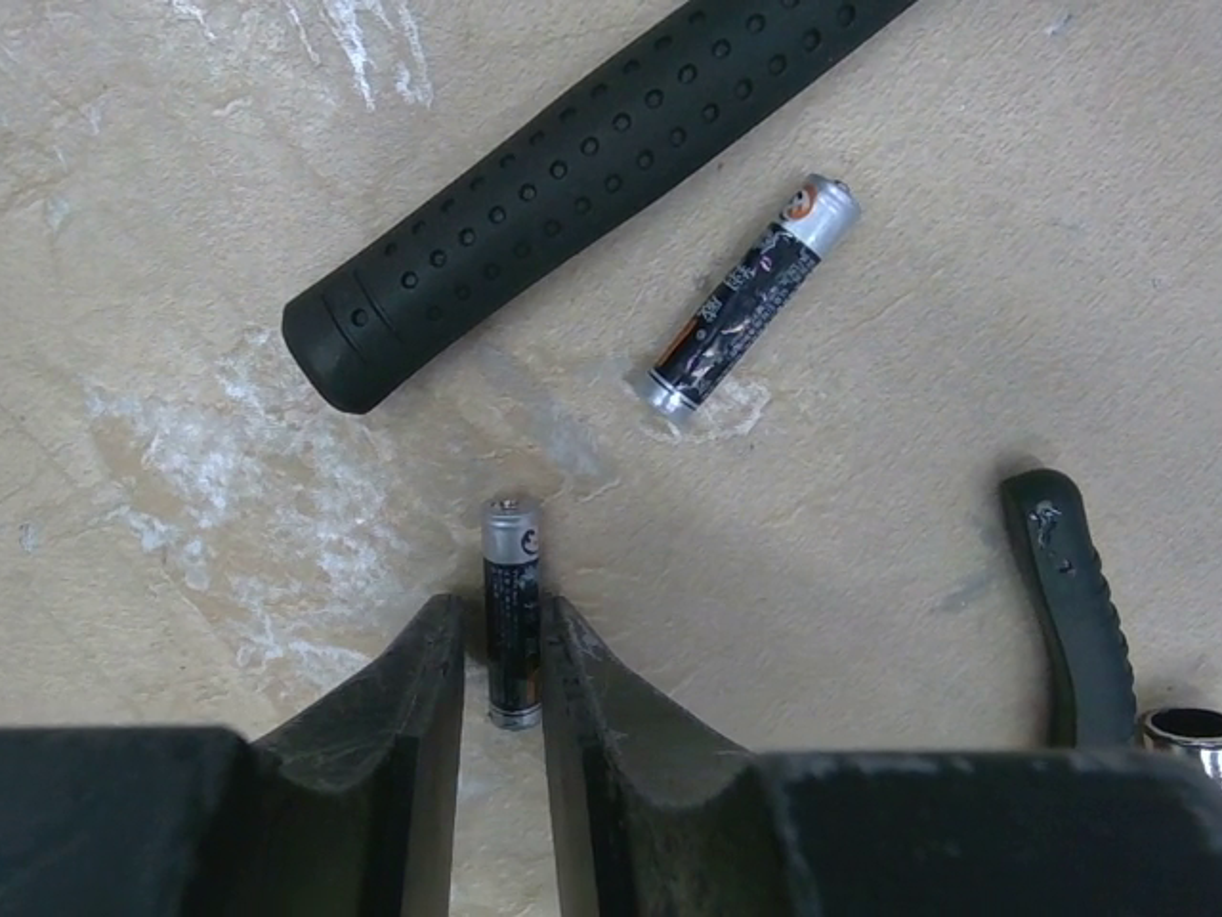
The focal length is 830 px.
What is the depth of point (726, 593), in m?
0.15
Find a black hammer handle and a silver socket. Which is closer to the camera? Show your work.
Black hammer handle: pixel (585, 182), depth ~ 11.5 cm
Silver socket: pixel (1205, 736), depth ~ 14.4 cm
Compare the depths: 11.5 < 14.4
Answer: black hammer handle
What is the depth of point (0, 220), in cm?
13.4
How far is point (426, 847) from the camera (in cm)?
6.9
